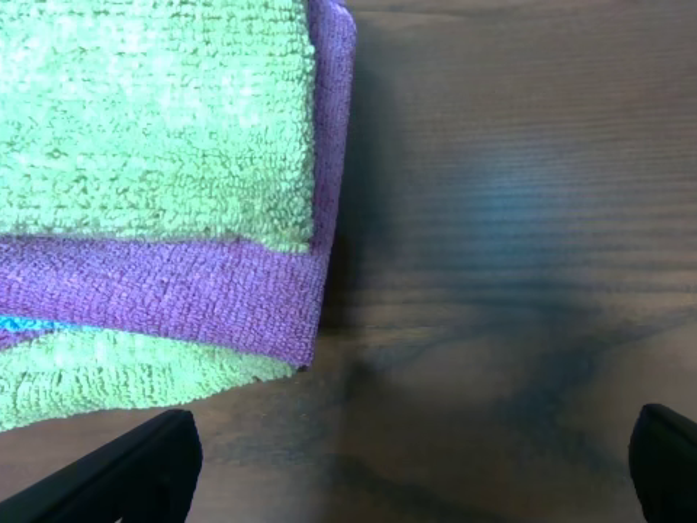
Input: Where's the purple cloth at (128, 291) relative to you, gripper frame, all three ways?
Output: Left by 73 mm; up by 11 mm; forward by 37 mm
